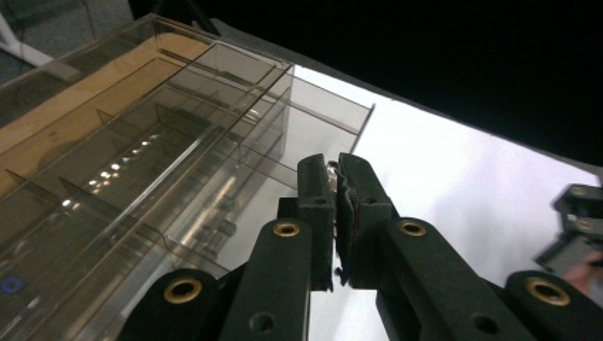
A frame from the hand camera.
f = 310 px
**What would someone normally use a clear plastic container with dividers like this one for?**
It is normally used to store small items and keep them sorted.

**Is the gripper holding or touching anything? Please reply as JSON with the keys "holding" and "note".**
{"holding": null, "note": "The jaws are nearly closed and no object can be clearly made out between them."}

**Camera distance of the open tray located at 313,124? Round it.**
10 inches

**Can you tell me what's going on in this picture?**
A black gripper reaches over a white surface beside a clear plastic organizer with dividers, with part of another black device at the right edge.

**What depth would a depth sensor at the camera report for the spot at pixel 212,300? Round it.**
2 inches

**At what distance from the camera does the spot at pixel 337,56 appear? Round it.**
52 inches

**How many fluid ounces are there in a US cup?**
There are 8 US fluid ounces in a US cup.

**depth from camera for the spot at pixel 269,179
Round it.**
11 inches

